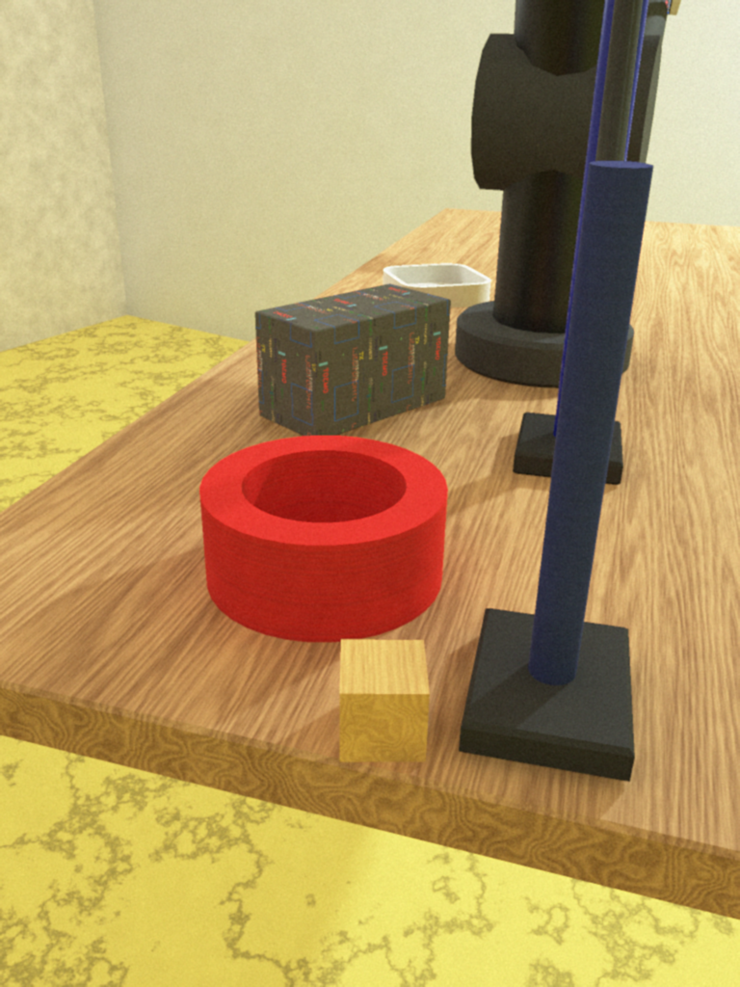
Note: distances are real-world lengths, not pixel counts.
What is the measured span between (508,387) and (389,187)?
271.8 cm

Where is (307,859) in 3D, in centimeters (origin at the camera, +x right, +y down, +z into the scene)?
(-9.8, 57.5, 137.5)

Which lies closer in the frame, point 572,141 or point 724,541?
point 724,541

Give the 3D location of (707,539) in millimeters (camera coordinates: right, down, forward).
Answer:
(178, 24, 460)

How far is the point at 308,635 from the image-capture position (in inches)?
14.64

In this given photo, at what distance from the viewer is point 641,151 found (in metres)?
0.596

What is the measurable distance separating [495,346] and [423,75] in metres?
2.635

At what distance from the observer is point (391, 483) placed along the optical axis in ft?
1.396

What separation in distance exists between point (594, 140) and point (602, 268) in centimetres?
24.2

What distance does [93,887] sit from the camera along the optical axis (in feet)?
4.339

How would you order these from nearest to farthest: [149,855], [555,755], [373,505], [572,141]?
[555,755] < [373,505] < [572,141] < [149,855]

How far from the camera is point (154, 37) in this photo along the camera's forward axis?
3.489 metres

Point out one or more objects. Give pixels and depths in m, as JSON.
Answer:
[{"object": "box", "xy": [351, 358], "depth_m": 0.561}]

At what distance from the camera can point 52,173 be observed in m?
3.631

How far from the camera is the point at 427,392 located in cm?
62.4

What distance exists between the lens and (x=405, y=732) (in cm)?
30.5

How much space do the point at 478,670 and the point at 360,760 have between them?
0.189ft

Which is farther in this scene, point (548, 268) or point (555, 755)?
point (548, 268)
